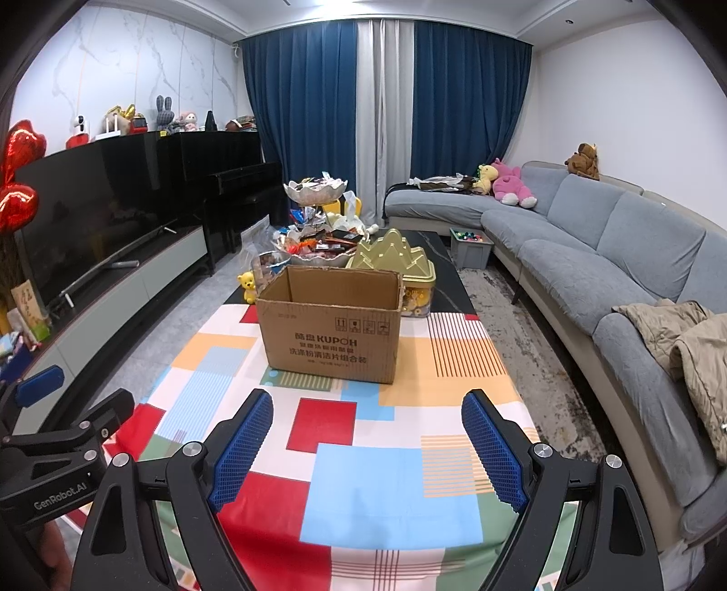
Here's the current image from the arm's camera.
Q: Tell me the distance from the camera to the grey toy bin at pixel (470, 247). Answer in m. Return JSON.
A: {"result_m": 1.78}
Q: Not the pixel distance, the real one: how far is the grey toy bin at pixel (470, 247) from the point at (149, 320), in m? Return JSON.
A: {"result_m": 2.09}
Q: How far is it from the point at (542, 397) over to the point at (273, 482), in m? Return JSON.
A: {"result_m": 0.99}
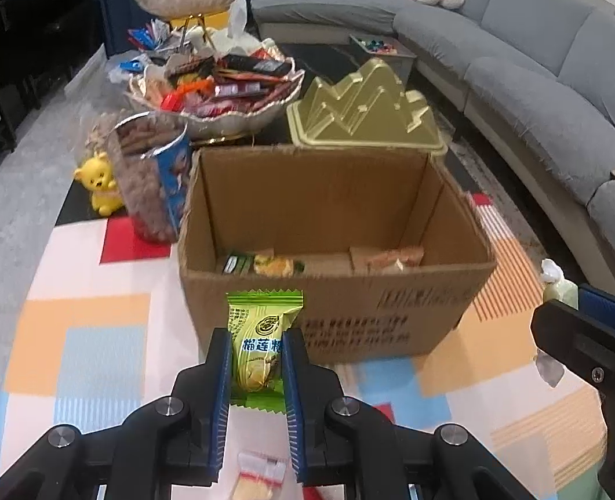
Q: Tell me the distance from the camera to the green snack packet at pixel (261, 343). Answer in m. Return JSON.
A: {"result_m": 0.12}
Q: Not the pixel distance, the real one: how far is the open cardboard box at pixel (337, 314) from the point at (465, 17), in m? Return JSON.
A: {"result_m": 2.24}
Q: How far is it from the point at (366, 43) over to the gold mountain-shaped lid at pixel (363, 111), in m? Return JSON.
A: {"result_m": 1.58}
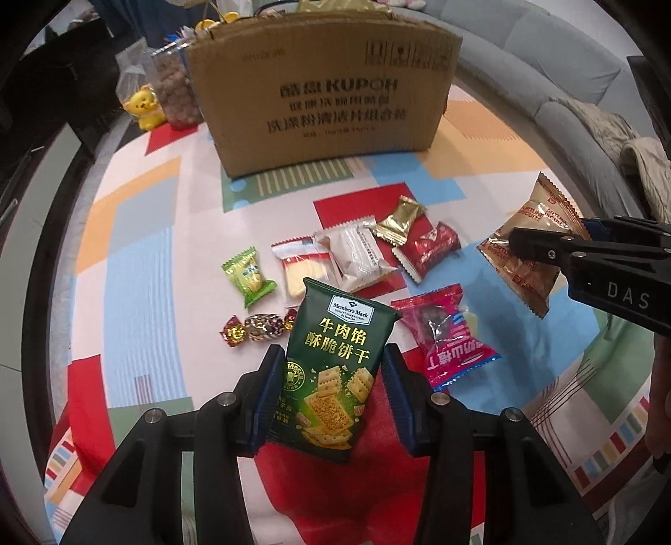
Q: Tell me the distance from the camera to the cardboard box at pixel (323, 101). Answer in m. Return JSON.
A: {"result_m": 0.18}
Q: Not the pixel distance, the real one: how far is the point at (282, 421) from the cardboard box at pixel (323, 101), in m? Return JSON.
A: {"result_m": 0.23}
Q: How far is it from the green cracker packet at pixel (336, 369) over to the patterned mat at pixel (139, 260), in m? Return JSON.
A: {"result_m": 0.23}
